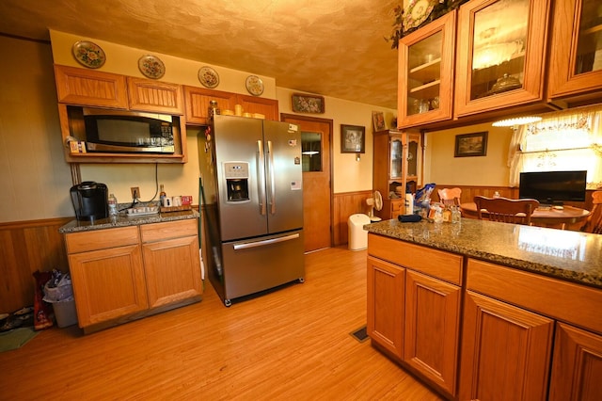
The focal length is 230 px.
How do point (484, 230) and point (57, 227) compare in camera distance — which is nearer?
point (484, 230)

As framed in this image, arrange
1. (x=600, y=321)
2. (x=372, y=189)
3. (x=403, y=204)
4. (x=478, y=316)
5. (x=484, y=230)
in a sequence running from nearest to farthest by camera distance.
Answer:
(x=600, y=321) → (x=478, y=316) → (x=484, y=230) → (x=403, y=204) → (x=372, y=189)

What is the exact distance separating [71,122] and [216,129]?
1.32m

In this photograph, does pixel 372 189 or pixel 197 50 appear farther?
pixel 372 189

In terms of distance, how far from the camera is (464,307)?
1151 mm

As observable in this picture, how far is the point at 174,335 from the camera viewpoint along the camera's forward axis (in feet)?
6.31

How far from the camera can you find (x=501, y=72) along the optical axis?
1302mm

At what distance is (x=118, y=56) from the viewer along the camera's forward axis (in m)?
2.20

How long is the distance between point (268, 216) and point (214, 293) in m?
1.10

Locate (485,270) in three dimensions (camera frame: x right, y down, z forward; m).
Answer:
(0.85, 0.32, 1.05)

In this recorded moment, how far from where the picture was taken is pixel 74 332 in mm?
1974

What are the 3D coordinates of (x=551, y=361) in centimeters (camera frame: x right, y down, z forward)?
(98, 63, 90)

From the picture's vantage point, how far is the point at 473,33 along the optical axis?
1.31m

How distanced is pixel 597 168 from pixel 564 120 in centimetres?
77

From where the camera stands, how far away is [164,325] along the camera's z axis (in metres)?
2.06

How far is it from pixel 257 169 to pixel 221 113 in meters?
0.67

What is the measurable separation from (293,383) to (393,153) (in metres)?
3.78

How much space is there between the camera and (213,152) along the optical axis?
218 cm

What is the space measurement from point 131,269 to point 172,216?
1.83ft

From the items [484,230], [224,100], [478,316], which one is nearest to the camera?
[478,316]

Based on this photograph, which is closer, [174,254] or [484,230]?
[484,230]

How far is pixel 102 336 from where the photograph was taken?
193 centimetres

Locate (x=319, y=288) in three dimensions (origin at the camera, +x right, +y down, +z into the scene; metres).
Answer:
(0.21, 1.00, 2.62)
